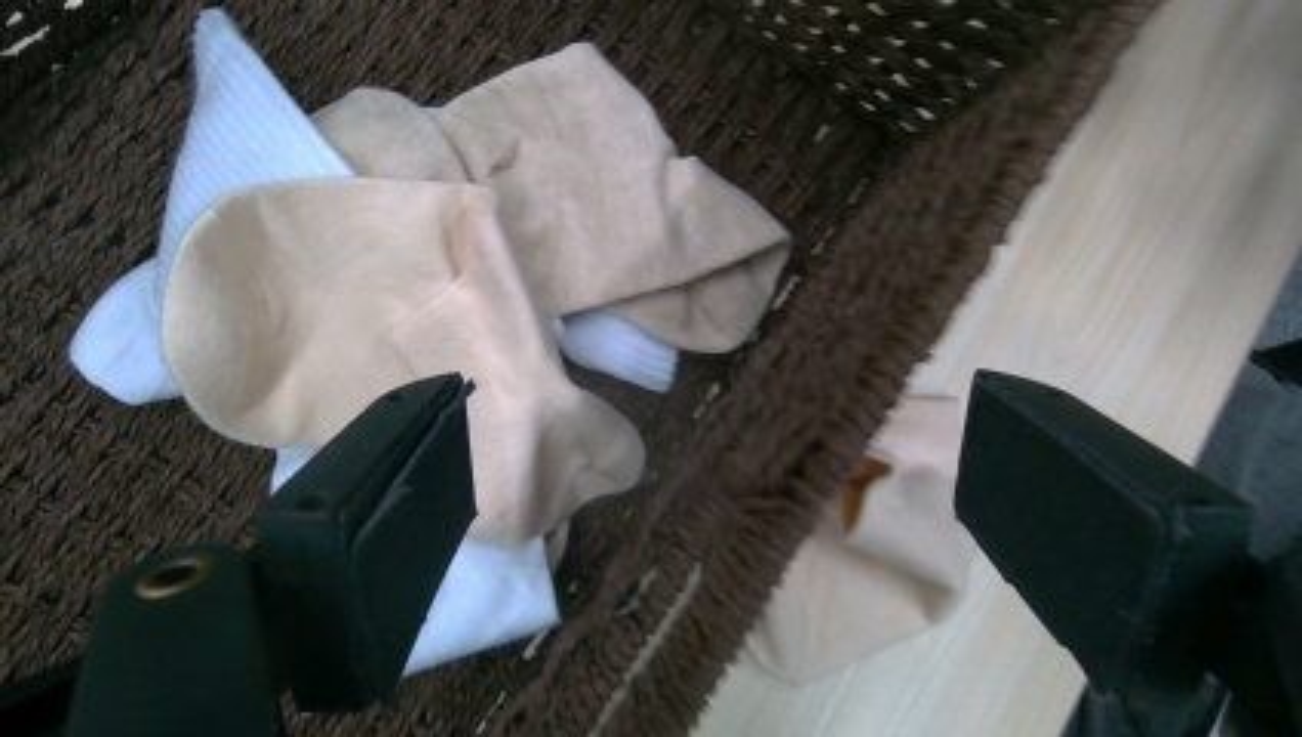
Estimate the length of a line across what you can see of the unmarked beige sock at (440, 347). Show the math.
Actual size ≈ 12.8 cm
Endpoints: (185, 243), (632, 425)
Size in the image = sqrt((632 - 185)^2 + (425 - 243)^2) = 483 px
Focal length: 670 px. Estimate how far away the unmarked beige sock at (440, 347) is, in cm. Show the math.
Distance from the camera = focal length * actual size / size in the image = 670 * 12.8 / 483 = 17.8 cm
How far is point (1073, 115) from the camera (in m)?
0.14
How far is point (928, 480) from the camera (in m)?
0.25
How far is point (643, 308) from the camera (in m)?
0.22
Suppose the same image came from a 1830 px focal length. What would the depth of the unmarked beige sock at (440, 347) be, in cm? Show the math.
Distance from the camera = focal length * actual size / size in the image = 1830 * 12.8 / 483 = 48.5 cm
